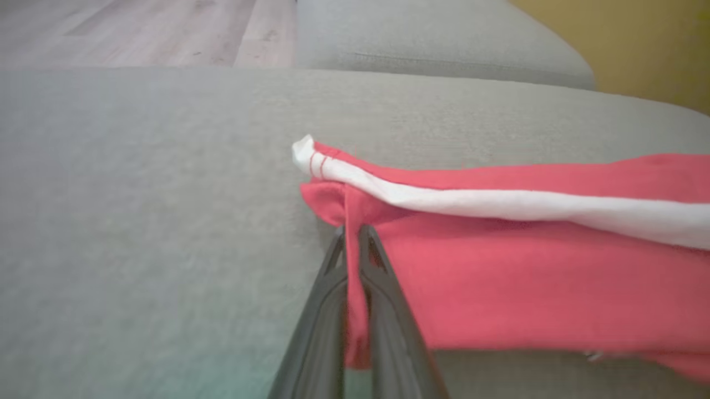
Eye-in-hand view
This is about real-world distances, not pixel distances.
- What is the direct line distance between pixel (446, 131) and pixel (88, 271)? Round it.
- 9 inches
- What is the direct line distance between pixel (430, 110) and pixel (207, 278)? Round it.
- 8 inches
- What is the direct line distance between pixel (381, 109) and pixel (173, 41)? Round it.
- 52 inches
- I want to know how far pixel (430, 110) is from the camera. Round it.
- 9 inches
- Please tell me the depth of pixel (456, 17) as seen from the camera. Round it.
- 19 inches
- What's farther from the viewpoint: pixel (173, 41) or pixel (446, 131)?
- pixel (173, 41)
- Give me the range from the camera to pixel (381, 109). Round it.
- 8 inches
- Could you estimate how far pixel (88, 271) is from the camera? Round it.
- 4 inches
